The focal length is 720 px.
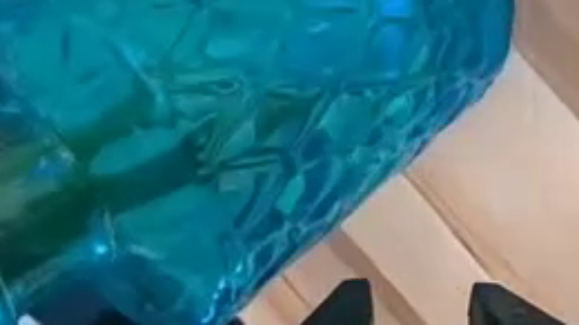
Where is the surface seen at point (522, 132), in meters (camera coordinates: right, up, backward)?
(0.052, 0.007, -0.158)

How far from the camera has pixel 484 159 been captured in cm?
16.9

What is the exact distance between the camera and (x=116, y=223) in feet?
0.321

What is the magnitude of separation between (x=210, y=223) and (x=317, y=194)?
0.018 meters

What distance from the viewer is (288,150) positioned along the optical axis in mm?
105

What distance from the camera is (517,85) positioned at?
15.3 cm

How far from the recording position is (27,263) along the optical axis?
0.313 ft

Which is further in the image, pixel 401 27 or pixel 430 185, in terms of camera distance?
pixel 430 185

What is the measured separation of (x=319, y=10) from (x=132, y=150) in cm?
3.5

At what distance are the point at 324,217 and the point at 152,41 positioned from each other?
0.037 meters

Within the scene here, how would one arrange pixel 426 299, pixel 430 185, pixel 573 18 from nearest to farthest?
pixel 573 18
pixel 430 185
pixel 426 299

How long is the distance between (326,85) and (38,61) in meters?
0.039

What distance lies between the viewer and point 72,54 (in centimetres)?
9.8

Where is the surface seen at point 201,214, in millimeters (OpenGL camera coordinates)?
(-12, -7, -100)

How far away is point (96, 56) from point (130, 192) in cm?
1.8

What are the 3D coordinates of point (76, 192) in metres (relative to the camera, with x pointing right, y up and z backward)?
(-0.027, -0.004, -0.097)

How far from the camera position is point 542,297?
7.02 inches

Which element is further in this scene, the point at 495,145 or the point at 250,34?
the point at 495,145

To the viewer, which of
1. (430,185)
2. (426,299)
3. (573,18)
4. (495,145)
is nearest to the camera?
(573,18)

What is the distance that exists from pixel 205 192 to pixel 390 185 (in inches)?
4.10

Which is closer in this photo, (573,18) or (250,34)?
(250,34)

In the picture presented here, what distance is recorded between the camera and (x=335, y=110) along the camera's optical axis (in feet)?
0.357

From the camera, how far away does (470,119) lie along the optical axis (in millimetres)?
166
